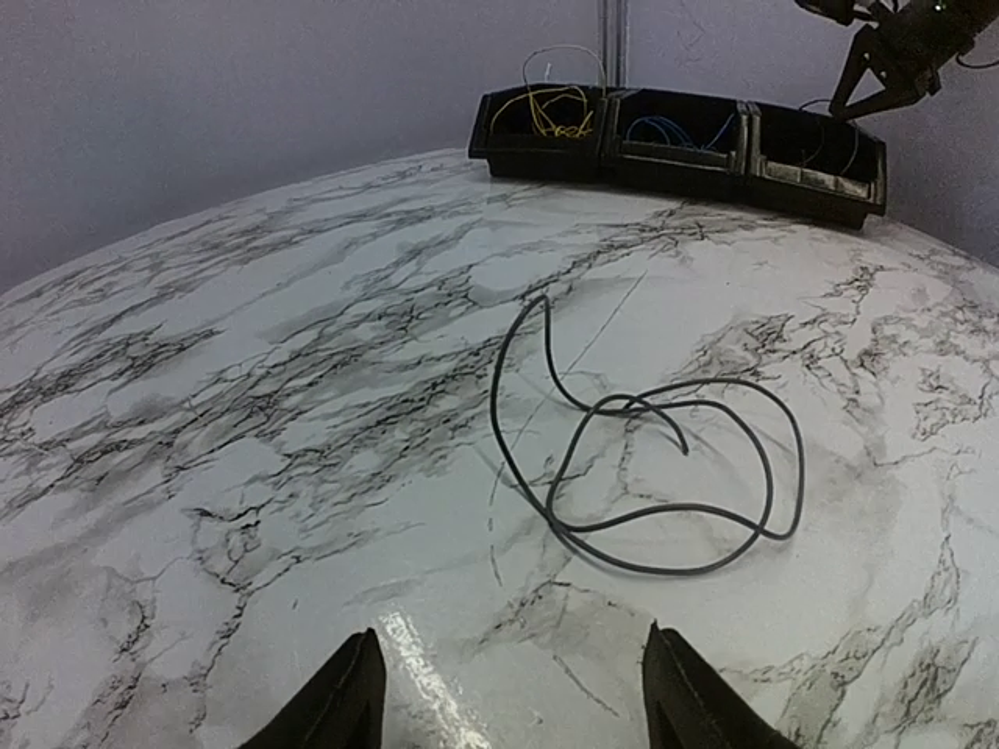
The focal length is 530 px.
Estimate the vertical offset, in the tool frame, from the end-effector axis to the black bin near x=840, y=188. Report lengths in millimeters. 87 mm up.
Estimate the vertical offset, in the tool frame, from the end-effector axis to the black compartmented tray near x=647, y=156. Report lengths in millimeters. 93 mm up.
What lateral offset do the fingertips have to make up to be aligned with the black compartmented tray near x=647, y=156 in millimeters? 110 mm right.
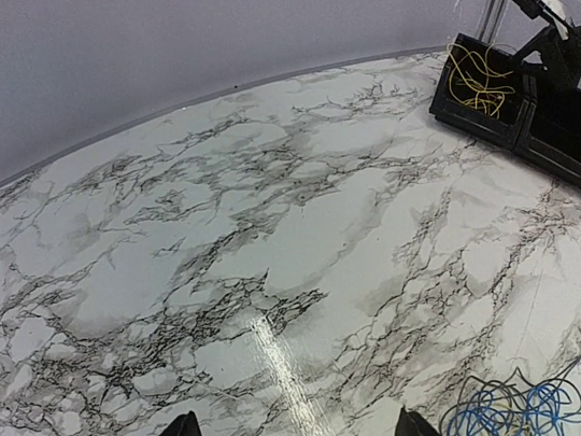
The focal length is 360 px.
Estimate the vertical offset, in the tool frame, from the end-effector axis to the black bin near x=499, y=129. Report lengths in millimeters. 54 mm up.
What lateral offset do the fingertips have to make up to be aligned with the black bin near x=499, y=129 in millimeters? 257 mm right.
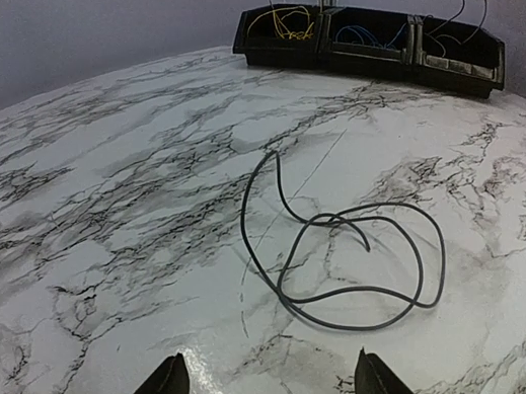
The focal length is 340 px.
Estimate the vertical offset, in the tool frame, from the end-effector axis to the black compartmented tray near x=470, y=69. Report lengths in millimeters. 81 mm up.
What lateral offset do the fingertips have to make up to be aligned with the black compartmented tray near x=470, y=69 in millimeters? 246 mm right.
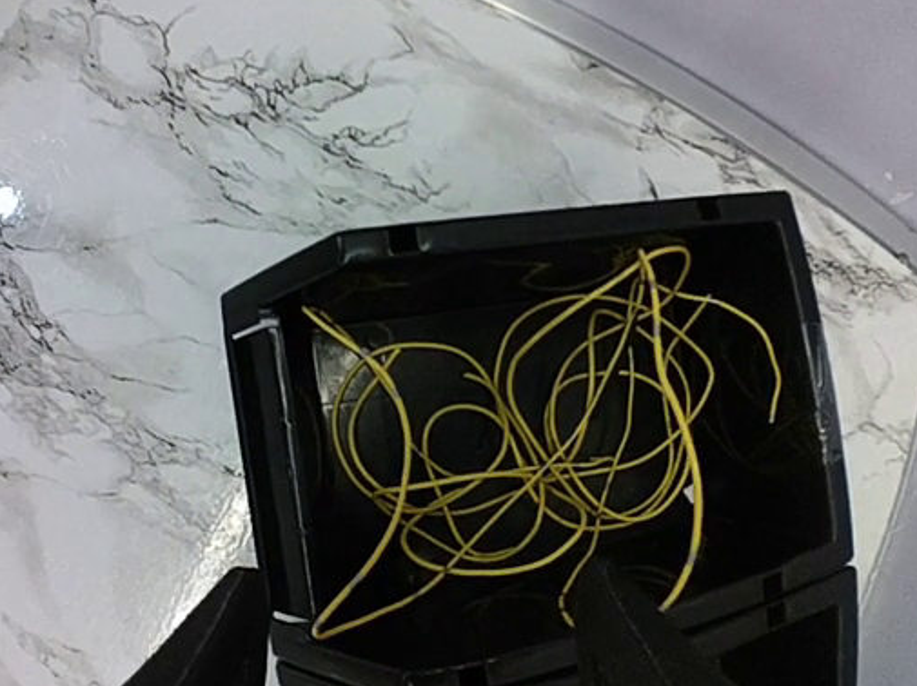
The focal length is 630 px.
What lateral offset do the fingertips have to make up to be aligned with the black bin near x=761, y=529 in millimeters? 113 mm right.
